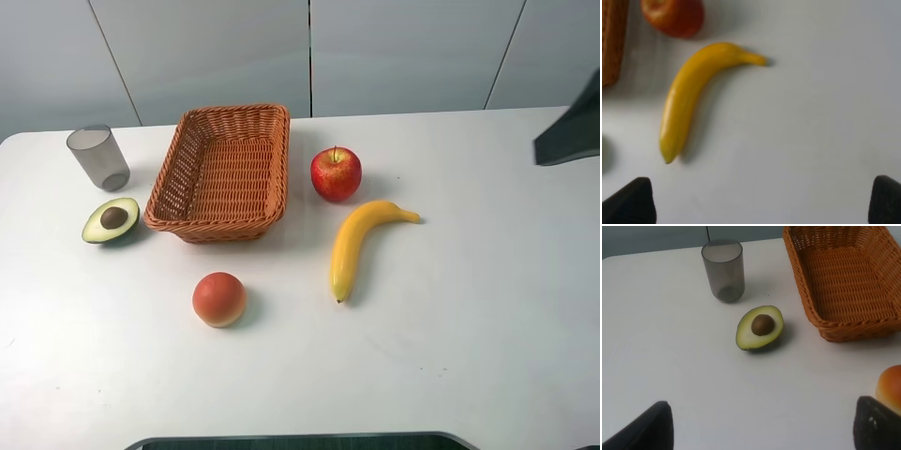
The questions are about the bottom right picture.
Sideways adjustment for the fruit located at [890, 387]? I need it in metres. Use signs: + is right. +0.187
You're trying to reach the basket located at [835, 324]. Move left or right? right
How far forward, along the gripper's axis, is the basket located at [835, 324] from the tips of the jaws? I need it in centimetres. 23.7
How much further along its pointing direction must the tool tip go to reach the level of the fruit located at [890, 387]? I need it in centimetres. 16.8
